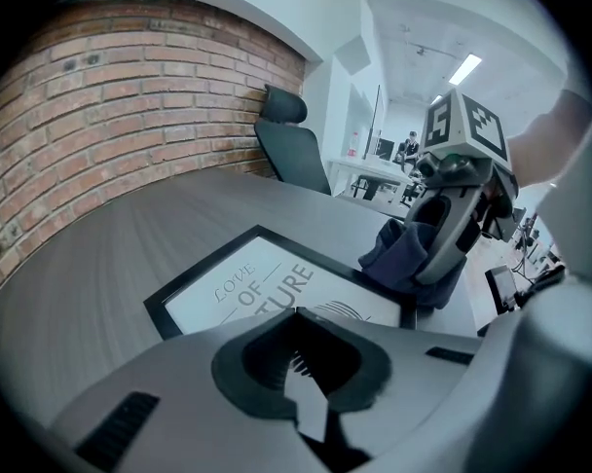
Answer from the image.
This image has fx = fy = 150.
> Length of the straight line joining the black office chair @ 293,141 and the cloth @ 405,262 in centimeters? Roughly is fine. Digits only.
77
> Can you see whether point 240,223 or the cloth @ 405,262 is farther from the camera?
point 240,223
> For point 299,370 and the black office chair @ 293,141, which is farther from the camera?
black office chair @ 293,141
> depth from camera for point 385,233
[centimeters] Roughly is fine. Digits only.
13
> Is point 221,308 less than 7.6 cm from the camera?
No.
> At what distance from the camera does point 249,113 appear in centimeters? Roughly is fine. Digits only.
55
